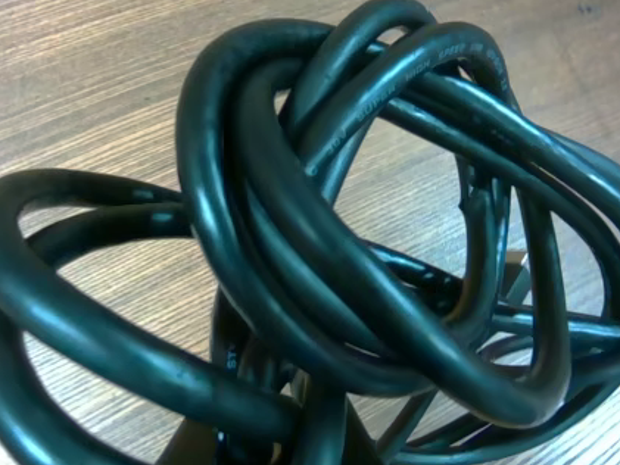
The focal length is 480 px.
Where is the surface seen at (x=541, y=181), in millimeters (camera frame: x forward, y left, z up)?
(107, -50, 11)

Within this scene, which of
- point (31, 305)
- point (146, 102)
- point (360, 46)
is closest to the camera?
point (31, 305)

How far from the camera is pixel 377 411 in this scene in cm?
27.3

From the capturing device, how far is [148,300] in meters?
0.26

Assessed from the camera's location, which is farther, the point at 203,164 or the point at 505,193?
the point at 505,193

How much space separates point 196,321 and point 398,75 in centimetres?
21.1

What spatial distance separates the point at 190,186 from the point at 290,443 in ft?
0.12

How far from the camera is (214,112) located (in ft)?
0.20

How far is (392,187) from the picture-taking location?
0.31m

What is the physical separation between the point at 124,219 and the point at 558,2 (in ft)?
1.35

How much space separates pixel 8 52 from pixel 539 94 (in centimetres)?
35.2

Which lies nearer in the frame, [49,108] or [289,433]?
[289,433]

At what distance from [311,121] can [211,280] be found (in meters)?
0.21

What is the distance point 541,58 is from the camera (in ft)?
1.18

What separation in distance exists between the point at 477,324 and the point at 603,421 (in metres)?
0.28

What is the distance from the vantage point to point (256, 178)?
0.06 metres

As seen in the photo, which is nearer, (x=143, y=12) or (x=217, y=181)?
(x=217, y=181)

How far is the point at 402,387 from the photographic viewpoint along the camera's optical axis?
69mm

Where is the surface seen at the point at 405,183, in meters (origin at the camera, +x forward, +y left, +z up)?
(0.310, -0.060, 0.031)

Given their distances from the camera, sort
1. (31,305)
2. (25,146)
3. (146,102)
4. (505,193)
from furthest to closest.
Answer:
(146,102), (25,146), (505,193), (31,305)

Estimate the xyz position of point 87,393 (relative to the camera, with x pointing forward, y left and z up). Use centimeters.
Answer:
(23.7, 11.5, -8.3)

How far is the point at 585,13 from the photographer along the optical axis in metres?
0.38

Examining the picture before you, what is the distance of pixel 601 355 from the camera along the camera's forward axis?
0.374 ft
